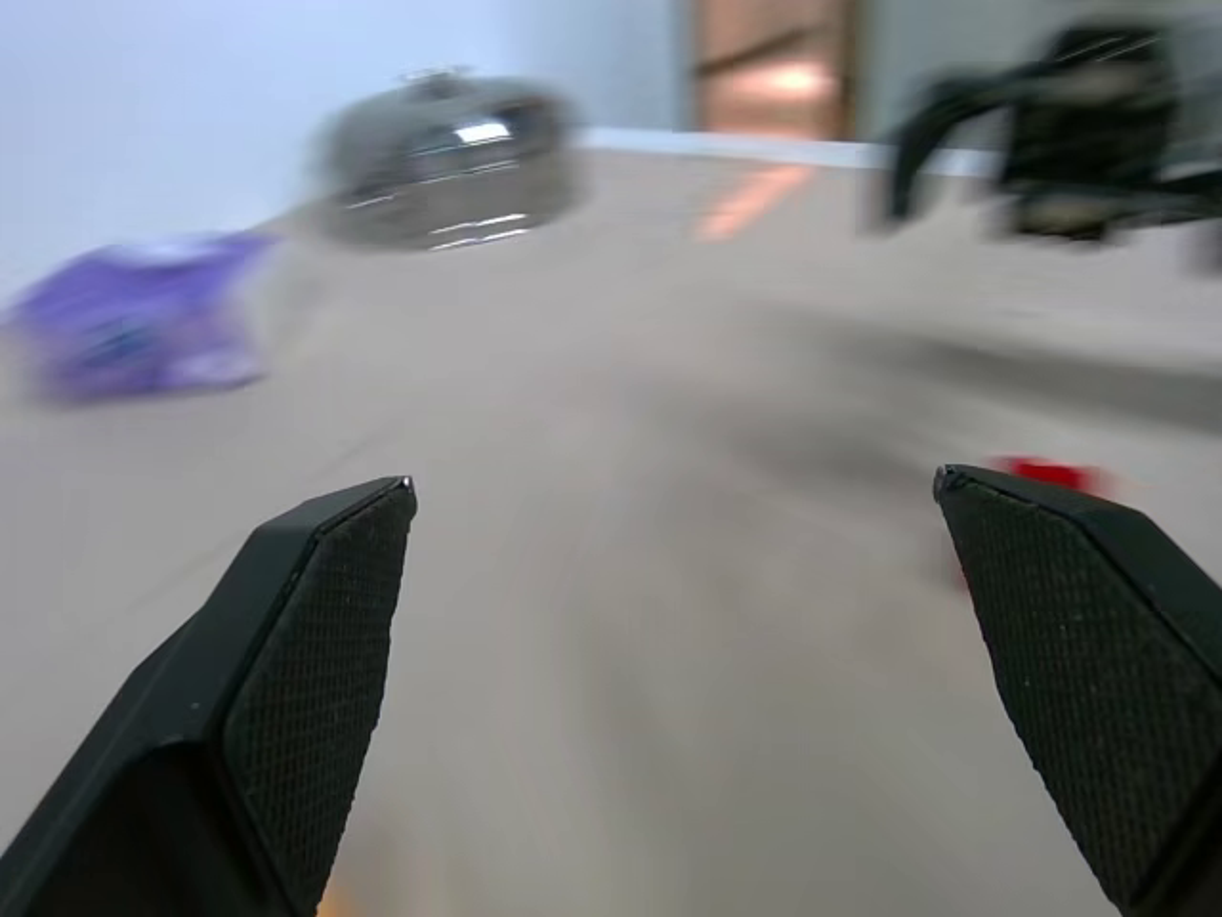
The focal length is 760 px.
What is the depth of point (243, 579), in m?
0.069
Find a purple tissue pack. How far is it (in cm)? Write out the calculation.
Pixel: (134, 319)
Edges: (142, 244), (153, 391)
Size in the image = sqrt((153 - 142)^2 + (391 - 244)^2) = 147 px
Real size ≈ 8.4 cm
Depth = focal length * real size / size in the image = 760 * 8.4 / 147 = 43.4 cm
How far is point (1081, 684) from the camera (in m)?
0.072
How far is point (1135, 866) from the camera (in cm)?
6.3
